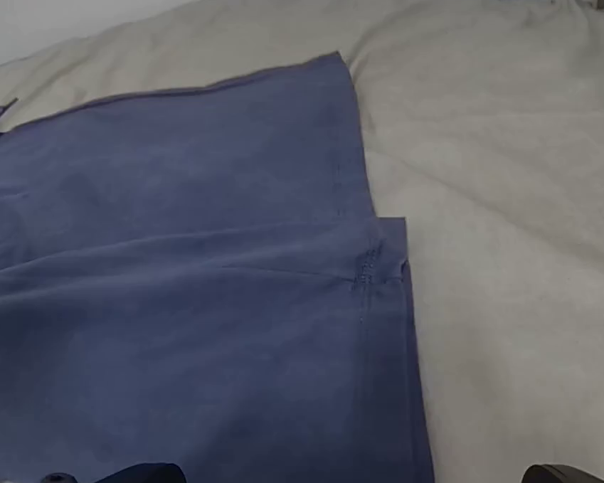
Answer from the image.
How far into the scene is pixel (369, 482), counting from the camera?
It's roughly 11.6 centimetres from the lens.
pixel (530, 217) further than 9.6 centimetres from cam
(yes/no)
Yes
Estimate the distance from the camera to pixel (245, 173).
Looks like 23.9 centimetres.
From where the camera stands, is pixel (385, 193) or pixel (536, 80) closer?
Pixel (385, 193) is closest.
Depth estimate for pixel (565, 227), please.
That's 18.6 centimetres.
